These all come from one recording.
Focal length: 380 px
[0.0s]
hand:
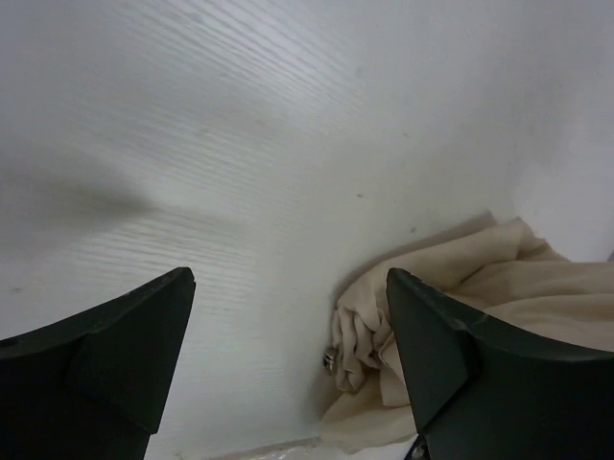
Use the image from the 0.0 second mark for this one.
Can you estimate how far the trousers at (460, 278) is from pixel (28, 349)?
I'd say 30 cm.
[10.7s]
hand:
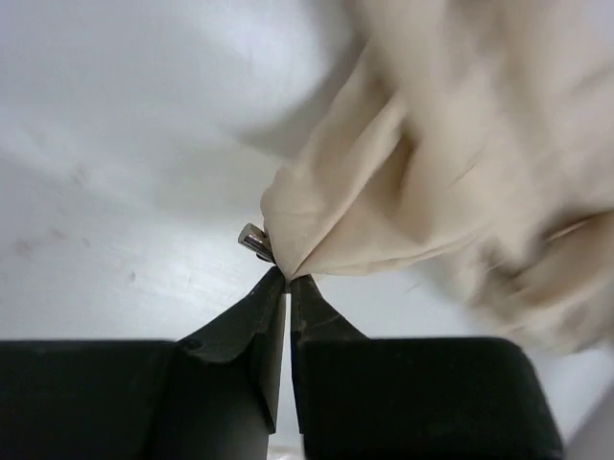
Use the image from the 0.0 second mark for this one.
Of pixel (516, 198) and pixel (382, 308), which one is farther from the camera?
The more distant is pixel (516, 198).
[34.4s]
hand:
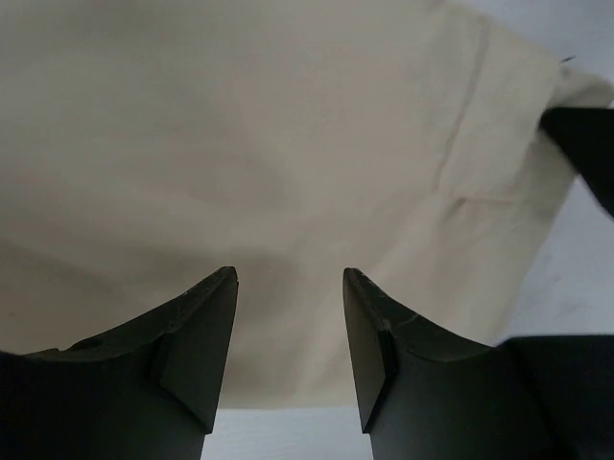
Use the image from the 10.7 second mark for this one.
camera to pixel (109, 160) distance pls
The depth is 20 cm.
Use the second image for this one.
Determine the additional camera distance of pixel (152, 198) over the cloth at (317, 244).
Approximately 6 cm.
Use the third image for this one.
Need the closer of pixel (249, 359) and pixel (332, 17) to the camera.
Pixel (332, 17) is the nearer one.
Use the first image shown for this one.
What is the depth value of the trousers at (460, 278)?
The depth is 31 cm.
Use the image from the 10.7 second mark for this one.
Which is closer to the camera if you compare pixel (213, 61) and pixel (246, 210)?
Pixel (213, 61), by the look of it.
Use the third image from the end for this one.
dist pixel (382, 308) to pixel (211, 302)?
Roughly 13 cm.
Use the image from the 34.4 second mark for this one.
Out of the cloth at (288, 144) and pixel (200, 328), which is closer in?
It looks like pixel (200, 328) is nearer.
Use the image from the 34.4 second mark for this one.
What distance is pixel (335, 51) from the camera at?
Looks like 17 cm.
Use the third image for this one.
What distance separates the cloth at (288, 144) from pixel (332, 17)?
Straight line: 6 cm.
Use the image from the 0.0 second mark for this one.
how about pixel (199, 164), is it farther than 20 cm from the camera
nope
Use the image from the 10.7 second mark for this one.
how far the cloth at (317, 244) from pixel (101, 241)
Straight line: 14 cm.
